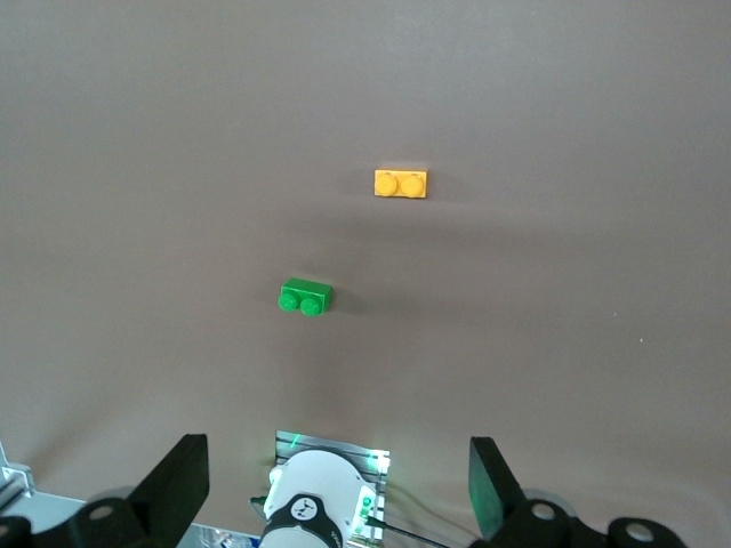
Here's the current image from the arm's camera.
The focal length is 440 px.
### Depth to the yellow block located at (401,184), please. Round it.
0.52 m.

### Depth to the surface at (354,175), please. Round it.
0.58 m.

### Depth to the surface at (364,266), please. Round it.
0.62 m.

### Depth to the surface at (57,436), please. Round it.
0.85 m.

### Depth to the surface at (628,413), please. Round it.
0.63 m.

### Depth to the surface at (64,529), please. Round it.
0.10 m.

